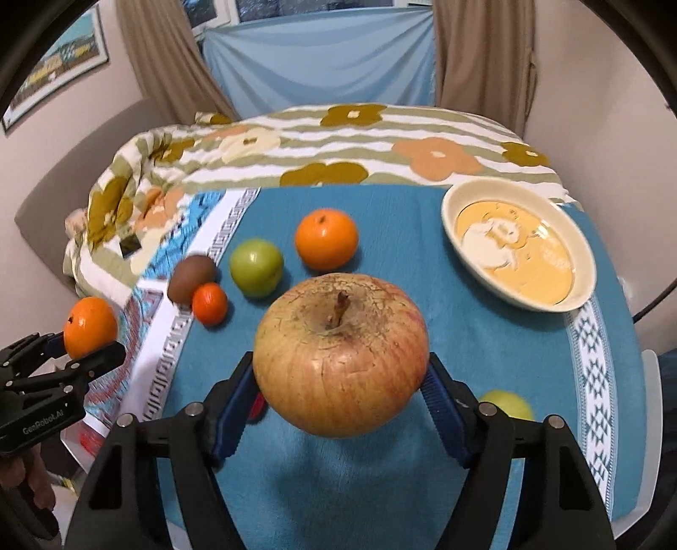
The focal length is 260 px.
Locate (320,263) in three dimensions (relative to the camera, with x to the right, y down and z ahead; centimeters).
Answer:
(-1.7, -2.3, 23.2)

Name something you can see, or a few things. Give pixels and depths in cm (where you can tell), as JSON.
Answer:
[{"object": "orange", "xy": [90, 327]}, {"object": "yellow-red apple", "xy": [341, 356], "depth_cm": 7.8}, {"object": "small green fruit", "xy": [506, 404]}, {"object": "green apple", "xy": [256, 273], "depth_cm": 21.4}, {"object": "cream bowl", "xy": [495, 185], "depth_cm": 27.3}, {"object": "flowered blanket", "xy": [339, 140], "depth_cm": 80.2}]

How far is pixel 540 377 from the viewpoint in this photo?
167mm

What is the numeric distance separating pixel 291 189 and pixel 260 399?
28.4cm

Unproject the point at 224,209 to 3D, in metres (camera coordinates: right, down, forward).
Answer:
(-0.167, -0.116, 0.340)

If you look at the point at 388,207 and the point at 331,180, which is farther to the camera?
the point at 331,180

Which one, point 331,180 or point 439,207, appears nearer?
point 439,207

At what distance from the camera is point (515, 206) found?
0.28 m

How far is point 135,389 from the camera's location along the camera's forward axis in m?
0.20

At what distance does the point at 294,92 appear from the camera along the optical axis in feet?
3.85

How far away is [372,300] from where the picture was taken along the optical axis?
94 millimetres

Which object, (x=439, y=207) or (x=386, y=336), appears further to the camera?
(x=439, y=207)

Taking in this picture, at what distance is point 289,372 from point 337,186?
31.2cm

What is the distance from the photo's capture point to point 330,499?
141mm

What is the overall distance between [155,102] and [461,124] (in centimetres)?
171.2

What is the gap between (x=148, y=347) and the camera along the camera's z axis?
224 mm

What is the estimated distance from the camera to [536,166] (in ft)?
2.04

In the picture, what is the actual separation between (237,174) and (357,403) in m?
0.88
